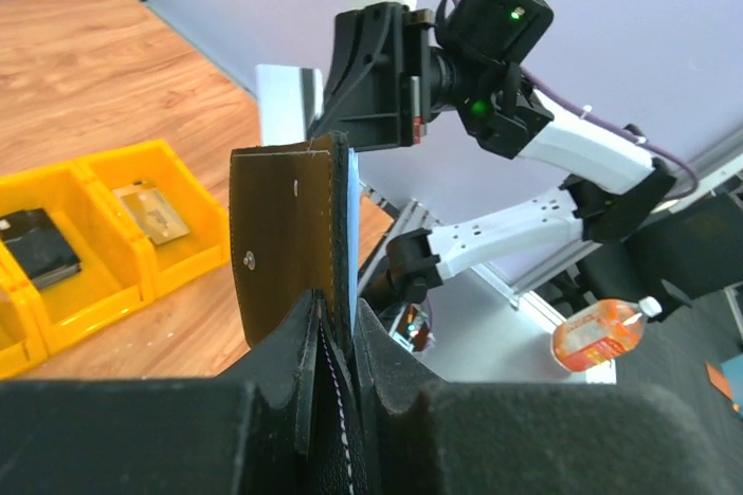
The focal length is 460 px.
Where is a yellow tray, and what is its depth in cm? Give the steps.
Location: (106, 166)
Edges: (126, 147), (203, 273)
Apparent span = sqrt((203 - 126)^2 + (273 - 147)^2) = 148 px
Real span ≈ 18.4 cm
Distance = focal length * real span / apparent span = 460 * 18.4 / 148 = 57.2 cm
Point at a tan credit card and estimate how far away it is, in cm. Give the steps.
Location: (140, 198)
Edges: (130, 185), (173, 239)
Apparent span = sqrt((173 - 130)^2 + (239 - 185)^2) = 69 px
Real span ≈ 9.7 cm
Distance = focal length * real span / apparent span = 460 * 9.7 / 69 = 64.7 cm
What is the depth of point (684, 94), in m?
0.675
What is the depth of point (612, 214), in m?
0.548
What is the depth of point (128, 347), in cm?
50.4
